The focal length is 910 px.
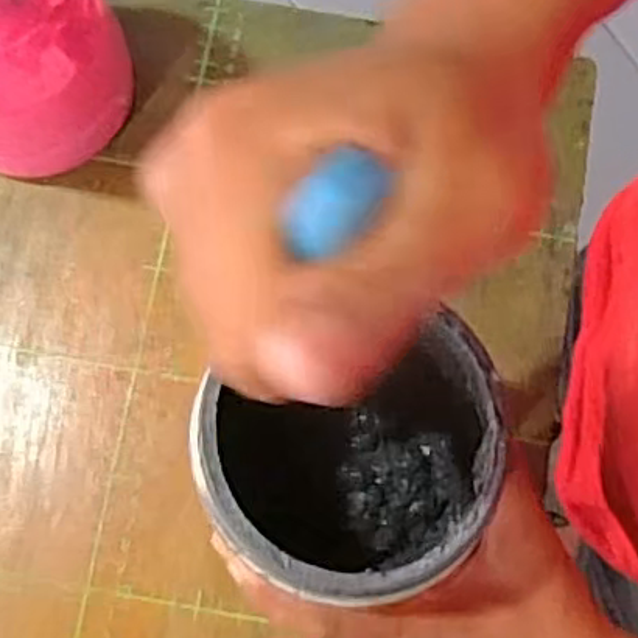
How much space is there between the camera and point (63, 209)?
17.72 inches

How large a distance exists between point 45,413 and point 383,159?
1.019ft

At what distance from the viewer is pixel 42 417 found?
1.406 feet

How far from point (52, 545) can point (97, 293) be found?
12.0 centimetres

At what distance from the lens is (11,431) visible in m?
0.426

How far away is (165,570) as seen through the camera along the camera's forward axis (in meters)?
0.415

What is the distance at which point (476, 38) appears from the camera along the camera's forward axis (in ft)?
0.663

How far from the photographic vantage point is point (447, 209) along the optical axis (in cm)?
16.0

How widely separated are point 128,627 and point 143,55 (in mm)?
272

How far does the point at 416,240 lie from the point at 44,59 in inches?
10.22

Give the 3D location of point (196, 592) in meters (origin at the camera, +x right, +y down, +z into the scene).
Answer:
(-0.056, 0.125, 0.413)

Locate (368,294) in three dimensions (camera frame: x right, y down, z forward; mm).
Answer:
(8, -4, 153)

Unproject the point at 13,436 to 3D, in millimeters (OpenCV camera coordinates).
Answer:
(-143, 55, 425)

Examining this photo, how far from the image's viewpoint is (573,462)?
1.770 feet

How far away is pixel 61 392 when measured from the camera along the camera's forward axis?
1.417 ft

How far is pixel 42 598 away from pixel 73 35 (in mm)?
244

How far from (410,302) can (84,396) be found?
0.308 metres

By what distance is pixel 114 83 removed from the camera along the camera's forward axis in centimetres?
42.2
